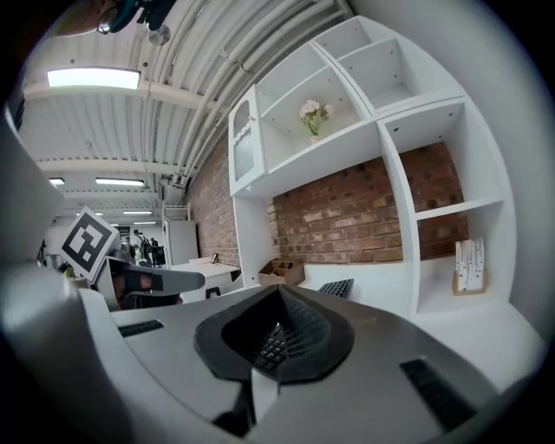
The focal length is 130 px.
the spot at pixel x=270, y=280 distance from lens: 63.0 cm
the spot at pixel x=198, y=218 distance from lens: 250.2 cm
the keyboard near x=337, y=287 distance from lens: 42.4 cm
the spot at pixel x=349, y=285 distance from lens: 40.8 cm
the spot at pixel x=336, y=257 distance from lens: 65.1 cm
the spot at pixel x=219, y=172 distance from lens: 165.2 cm
